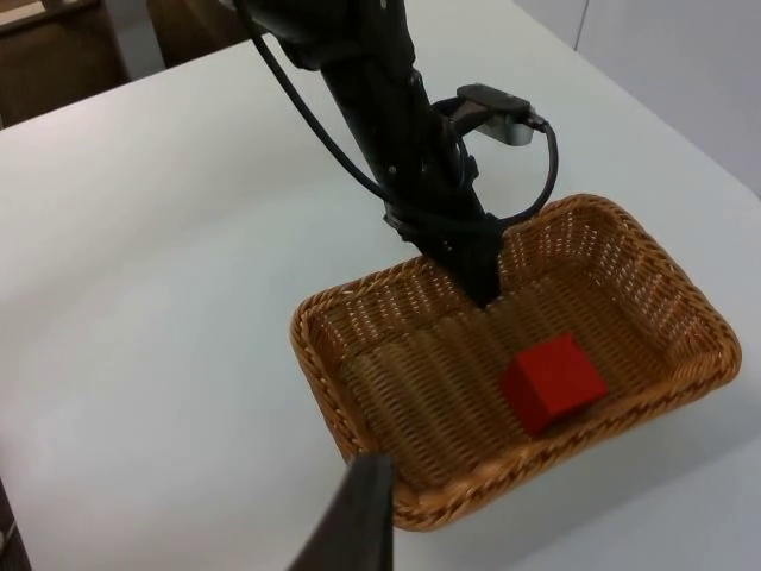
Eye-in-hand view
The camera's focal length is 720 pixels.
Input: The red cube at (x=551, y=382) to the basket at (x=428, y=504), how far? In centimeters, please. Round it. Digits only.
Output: 12
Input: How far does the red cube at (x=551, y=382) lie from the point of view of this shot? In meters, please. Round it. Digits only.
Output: 0.50
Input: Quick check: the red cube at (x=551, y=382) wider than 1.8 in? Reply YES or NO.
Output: YES
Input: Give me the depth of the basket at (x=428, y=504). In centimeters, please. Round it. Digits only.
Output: 47
